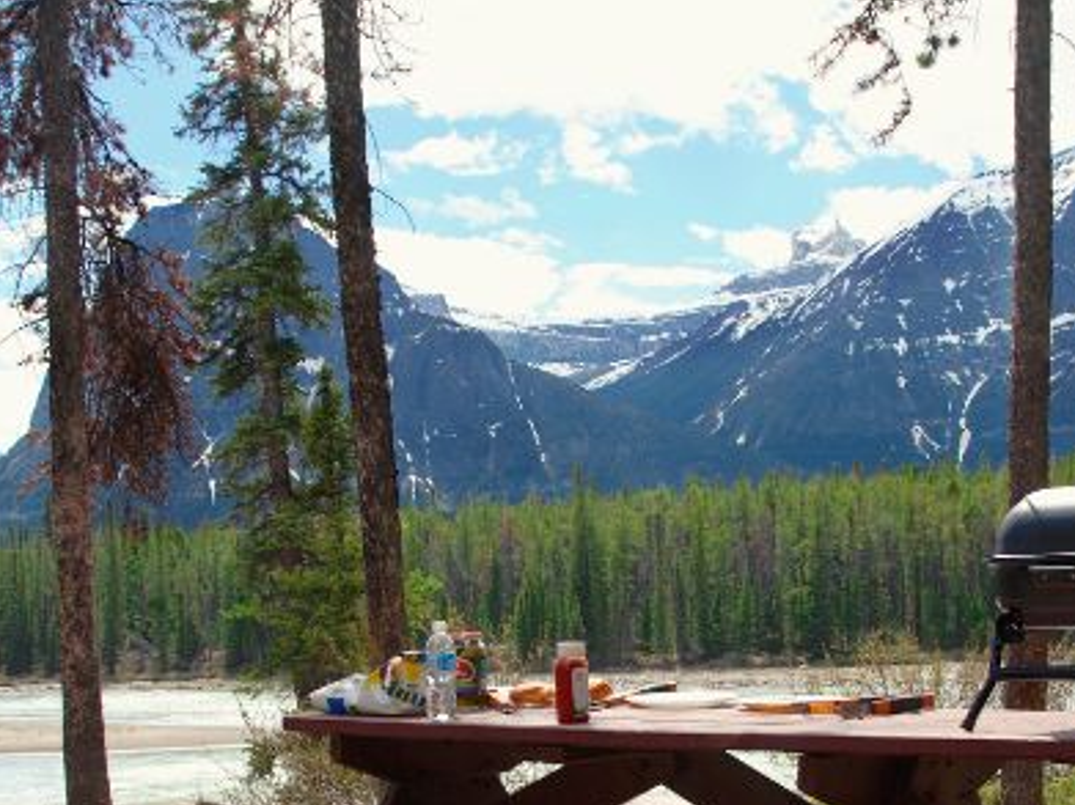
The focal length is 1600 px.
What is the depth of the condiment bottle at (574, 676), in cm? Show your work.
Opposite edges: (569, 640), (573, 724)
Real size ≈ 26.4 cm
Size in the image = √((573 - 569)² + (724 - 640)²) = 84 px
Depth = focal length × real size / size in the image = 1600 × 26.4 / 84 = 502.9 cm
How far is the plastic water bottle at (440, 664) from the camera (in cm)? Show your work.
Opposite edges: (440, 620), (440, 720)
Real size ≈ 35.1 cm
Size in the image = 720 - 620 = 100 px
Depth = focal length × real size / size in the image = 1600 × 35.1 / 100 = 561.6 cm
